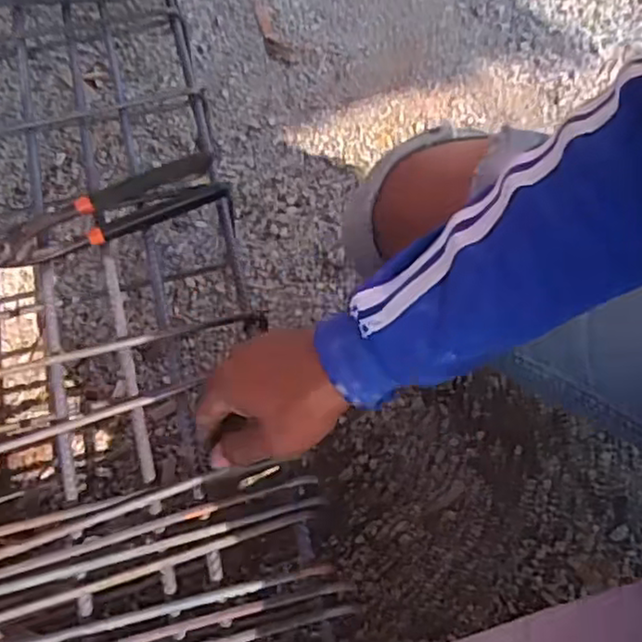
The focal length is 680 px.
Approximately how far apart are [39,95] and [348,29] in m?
0.434

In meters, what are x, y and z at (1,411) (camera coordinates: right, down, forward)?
(-0.352, 0.099, 0.712)

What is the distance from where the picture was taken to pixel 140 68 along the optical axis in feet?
3.043

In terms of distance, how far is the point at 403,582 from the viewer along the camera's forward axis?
645 millimetres

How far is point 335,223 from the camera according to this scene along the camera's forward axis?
32.54 inches

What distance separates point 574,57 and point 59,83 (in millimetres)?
691

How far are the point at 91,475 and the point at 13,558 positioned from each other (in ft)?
0.795

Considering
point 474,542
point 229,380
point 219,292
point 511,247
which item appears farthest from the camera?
point 219,292

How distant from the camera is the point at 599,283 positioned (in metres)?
0.376

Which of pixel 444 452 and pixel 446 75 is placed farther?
pixel 446 75

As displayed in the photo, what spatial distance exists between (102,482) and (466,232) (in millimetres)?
479

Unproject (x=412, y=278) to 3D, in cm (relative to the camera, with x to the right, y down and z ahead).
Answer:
(5.0, -2.3, 38.6)

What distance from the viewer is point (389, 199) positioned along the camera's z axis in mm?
479

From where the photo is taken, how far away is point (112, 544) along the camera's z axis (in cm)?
44.9

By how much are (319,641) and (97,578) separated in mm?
153

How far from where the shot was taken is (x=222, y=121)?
2.937ft

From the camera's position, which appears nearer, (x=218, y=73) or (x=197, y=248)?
(x=197, y=248)

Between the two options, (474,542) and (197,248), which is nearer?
(474,542)

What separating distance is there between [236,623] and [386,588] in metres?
0.249

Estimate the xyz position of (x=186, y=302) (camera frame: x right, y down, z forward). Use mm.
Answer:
(-159, -21, 782)

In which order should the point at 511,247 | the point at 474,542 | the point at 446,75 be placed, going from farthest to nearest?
the point at 446,75, the point at 474,542, the point at 511,247

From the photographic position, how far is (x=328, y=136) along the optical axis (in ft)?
2.877

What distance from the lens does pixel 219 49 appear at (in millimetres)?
942
